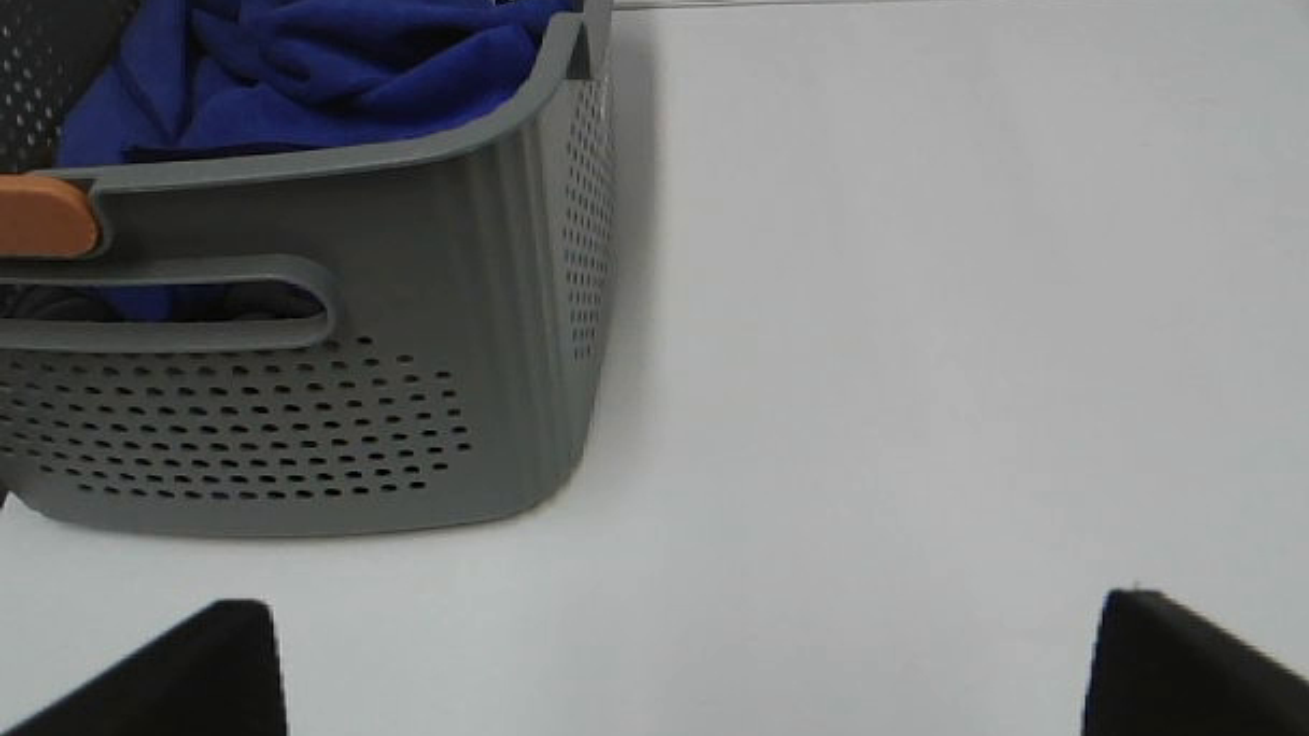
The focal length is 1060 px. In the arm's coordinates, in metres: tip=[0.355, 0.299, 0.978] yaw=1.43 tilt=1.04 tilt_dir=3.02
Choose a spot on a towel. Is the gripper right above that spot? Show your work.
Towel: pixel (304, 52)
Going straight down, the gripper lands: below the image
Gap right in the image ≈ -0.173 m
Gap up in the image ≈ 0.377 m
Image right, in the arm's axes = (cos(yaw), sin(yaw)) = (cos(1.43), sin(1.43)) = (0.140, 0.990)
Image up, in the arm's axes = (-sin(yaw), cos(yaw)) = (-0.990, 0.140)
Move = gap right · image right + gap up · image up = -0.173 · (0.140, 0.990) + 0.377 · (-0.990, 0.140) = (-0.397, -0.118) m
Target = tip + move = (0.355, 0.299) + (-0.397, -0.118) = (-0.042, 0.181) m
Distance to move = √((-0.397)² + (-0.118)²) = 0.414 m
Lined up (within 0.02 m)? 0.414 ≥ 0.02, so no
